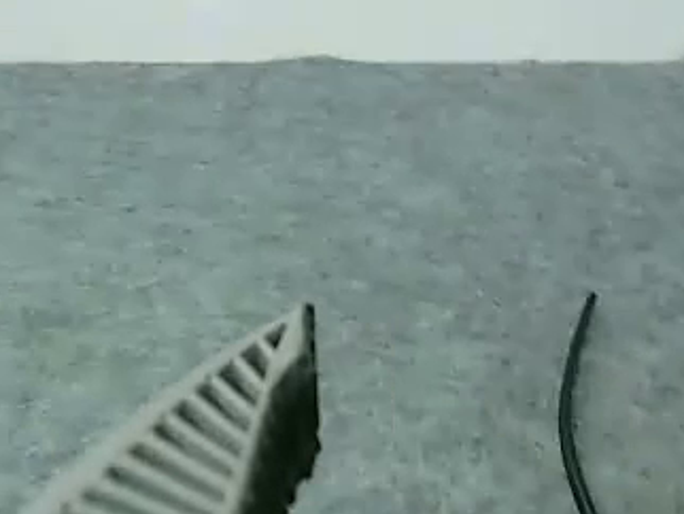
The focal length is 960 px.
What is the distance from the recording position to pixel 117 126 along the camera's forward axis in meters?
0.460

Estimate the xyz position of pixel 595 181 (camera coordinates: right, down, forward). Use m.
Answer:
(0.104, -0.030, 0.385)

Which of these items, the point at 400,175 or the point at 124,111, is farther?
the point at 124,111

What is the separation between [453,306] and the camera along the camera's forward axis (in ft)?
1.109

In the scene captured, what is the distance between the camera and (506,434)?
0.293m

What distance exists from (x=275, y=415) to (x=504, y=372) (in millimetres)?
218

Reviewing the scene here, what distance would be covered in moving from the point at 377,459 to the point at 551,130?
190 mm

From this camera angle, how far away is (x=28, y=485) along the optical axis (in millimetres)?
301

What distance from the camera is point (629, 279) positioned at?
33.9 cm

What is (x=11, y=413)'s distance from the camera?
1.067 ft

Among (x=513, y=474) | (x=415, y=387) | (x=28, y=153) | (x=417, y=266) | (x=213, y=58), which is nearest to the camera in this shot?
(x=513, y=474)

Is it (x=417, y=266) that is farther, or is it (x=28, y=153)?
(x=28, y=153)

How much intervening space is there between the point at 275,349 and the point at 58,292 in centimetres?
27.5

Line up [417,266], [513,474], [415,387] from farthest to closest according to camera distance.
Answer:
[417,266] > [415,387] > [513,474]

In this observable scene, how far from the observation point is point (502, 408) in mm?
300

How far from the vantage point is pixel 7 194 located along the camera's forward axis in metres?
0.425

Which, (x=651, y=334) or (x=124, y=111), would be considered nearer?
(x=651, y=334)

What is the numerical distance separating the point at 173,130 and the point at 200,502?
1.228 ft

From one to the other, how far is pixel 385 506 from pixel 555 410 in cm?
6.1

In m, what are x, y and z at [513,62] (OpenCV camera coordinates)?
(0.085, -0.097, 0.469)

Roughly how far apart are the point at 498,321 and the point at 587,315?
1.21 inches

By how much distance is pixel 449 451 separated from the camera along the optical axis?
11.46 inches

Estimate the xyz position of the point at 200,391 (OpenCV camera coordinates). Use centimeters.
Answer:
(-1.5, 1.4, 10.7)
